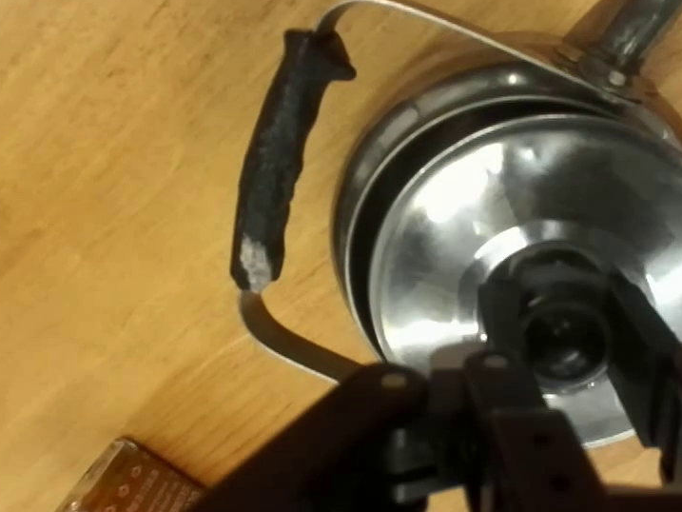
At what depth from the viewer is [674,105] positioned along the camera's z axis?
8.86 inches

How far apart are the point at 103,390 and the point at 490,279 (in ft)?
0.69

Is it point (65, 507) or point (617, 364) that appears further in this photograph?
point (65, 507)

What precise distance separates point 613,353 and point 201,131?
6.56 inches

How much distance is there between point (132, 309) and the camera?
0.975 feet

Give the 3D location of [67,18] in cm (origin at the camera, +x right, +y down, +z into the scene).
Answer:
(-9.1, -8.0, 25.2)

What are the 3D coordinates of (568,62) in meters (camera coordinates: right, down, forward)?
(0.056, -0.048, 0.166)

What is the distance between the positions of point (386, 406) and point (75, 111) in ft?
0.65

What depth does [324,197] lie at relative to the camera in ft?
0.86

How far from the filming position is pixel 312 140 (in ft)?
0.83

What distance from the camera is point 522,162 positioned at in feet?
0.52

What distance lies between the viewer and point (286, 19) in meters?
0.24

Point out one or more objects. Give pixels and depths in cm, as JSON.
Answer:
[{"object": "lid", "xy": [556, 187], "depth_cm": 15.9}, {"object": "lowered handle", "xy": [271, 167], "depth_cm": 19.8}]

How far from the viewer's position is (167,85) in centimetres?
25.5

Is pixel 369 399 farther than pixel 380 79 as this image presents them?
No

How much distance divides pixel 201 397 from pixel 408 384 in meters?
0.21

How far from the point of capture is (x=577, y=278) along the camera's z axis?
15.6 cm

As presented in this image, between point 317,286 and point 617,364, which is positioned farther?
point 317,286
